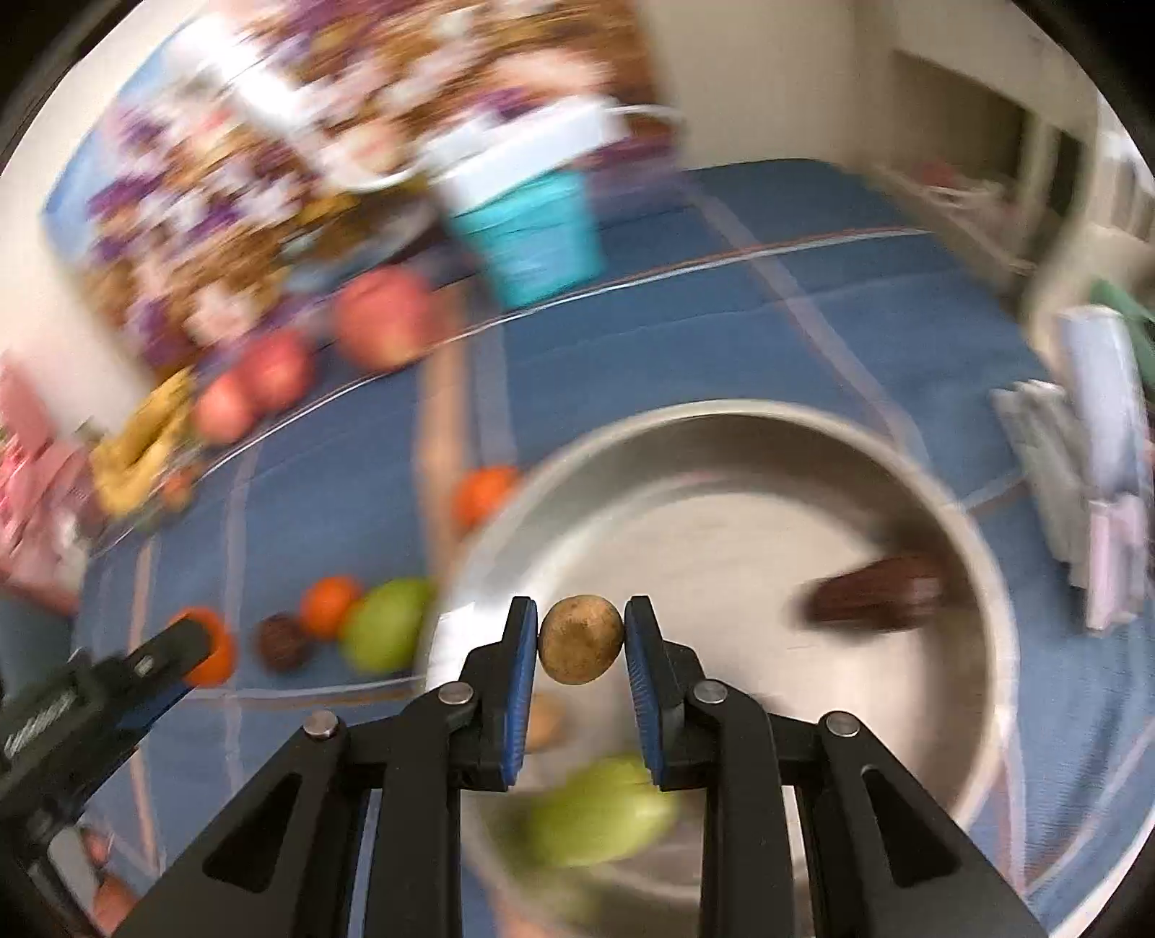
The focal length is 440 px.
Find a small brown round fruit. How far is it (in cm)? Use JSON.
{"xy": [581, 639], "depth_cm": 11.2}
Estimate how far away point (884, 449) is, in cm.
15.2
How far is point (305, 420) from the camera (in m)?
0.308
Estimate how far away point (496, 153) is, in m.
0.201
